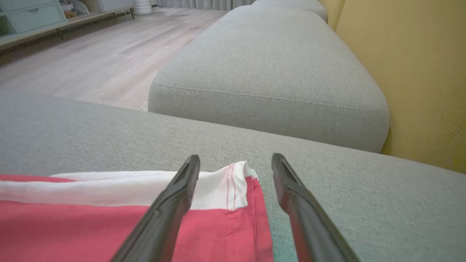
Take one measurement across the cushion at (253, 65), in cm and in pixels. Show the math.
True span ≈ 50.0 cm
Edges: (179, 52), (379, 88)
Span in pixels = √((379 - 179)² + (88 - 52)²) = 203 px
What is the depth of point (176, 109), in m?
0.414
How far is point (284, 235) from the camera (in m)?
0.135
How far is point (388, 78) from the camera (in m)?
0.442
